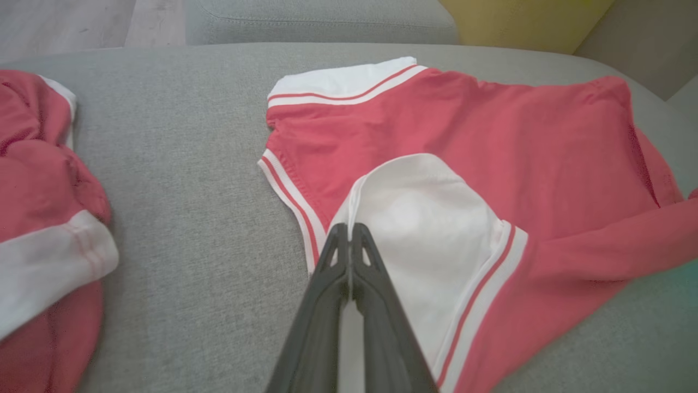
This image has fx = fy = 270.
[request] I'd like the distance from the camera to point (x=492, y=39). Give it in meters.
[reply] 0.579
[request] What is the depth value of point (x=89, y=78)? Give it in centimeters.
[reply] 22.8
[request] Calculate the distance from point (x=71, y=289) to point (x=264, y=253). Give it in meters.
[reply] 0.085
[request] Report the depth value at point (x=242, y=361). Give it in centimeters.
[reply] 13.1
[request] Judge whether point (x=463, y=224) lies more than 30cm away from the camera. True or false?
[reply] false
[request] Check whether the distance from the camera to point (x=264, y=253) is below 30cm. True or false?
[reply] true
